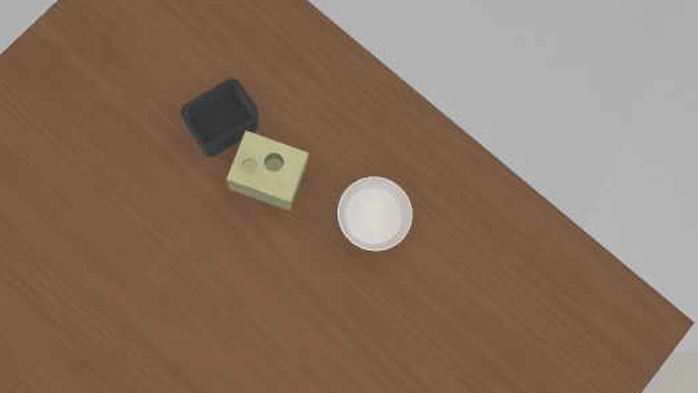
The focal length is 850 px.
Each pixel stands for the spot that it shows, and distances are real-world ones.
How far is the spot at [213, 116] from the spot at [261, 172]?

About 0.11 m.

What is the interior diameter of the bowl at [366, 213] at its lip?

About 0.08 m.

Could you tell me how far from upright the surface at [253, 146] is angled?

About 90°.

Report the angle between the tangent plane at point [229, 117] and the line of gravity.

About 90°.

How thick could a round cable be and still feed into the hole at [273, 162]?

About 0.02 m.

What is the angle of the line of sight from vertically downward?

About 12°.

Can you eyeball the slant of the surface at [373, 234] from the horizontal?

About 0°.

